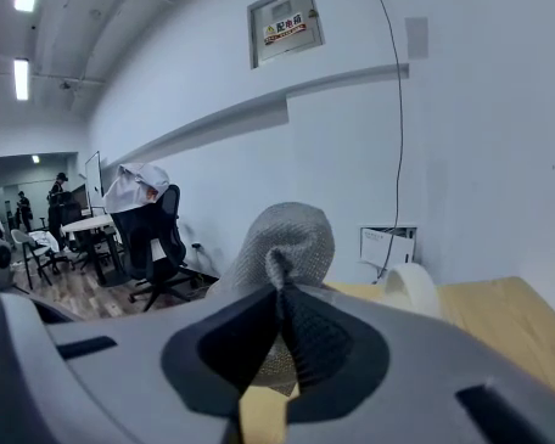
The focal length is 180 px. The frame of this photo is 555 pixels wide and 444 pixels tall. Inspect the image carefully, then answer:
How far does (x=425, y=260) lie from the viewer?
2.567 feet

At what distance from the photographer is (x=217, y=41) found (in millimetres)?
914

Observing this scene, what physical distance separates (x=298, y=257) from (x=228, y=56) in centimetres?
142.6

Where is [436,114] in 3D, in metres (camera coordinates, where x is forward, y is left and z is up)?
(0.570, -0.712, 0.449)

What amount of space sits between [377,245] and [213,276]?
4.808 ft

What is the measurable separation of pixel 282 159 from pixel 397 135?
0.659m

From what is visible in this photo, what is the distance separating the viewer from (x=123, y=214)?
1.008 m

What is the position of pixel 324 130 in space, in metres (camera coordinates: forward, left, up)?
(0.863, -0.247, 0.473)

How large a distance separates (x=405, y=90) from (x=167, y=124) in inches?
68.80

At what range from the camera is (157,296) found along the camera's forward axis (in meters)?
1.358

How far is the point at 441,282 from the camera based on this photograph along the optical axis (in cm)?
71.9

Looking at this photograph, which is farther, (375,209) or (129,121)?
(129,121)

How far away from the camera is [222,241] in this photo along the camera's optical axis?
1.529 metres

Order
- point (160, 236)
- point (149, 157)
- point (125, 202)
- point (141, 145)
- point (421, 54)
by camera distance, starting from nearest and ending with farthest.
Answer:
point (421, 54) < point (125, 202) < point (160, 236) < point (141, 145) < point (149, 157)

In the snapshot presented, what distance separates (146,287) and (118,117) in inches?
87.39

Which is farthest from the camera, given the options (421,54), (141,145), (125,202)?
(141,145)

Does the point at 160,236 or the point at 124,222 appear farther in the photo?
the point at 160,236

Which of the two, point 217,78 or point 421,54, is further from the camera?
point 217,78

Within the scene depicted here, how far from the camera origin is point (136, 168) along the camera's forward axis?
37.46 inches

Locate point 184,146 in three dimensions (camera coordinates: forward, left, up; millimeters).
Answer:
(1453, 846, 661)

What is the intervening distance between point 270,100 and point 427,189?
39.13 inches

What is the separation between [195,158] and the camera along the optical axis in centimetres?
143.0

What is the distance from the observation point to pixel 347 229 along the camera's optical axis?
0.969 meters
